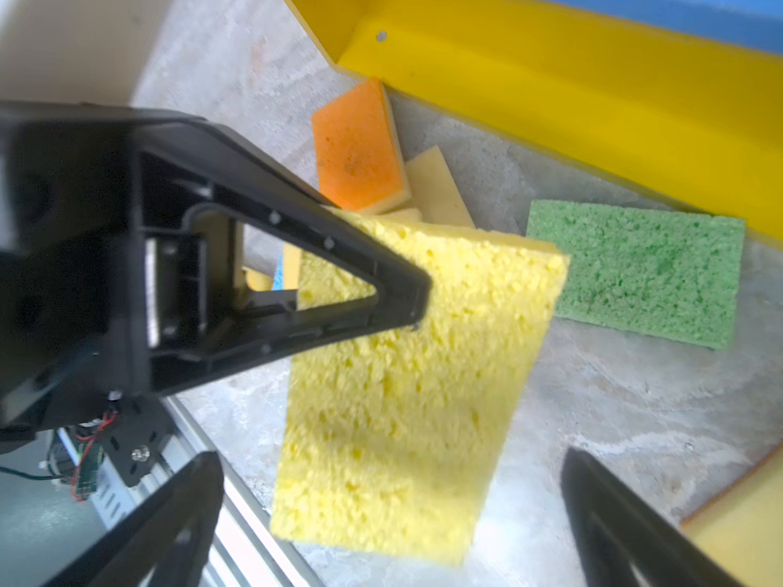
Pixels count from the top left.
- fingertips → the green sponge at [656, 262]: 209 millimeters
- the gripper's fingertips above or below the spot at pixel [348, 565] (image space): above
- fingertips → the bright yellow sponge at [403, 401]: 25 millimeters
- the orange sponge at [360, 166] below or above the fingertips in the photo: above
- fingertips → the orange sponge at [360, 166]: 217 millimeters
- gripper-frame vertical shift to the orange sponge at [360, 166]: up 28 millimeters
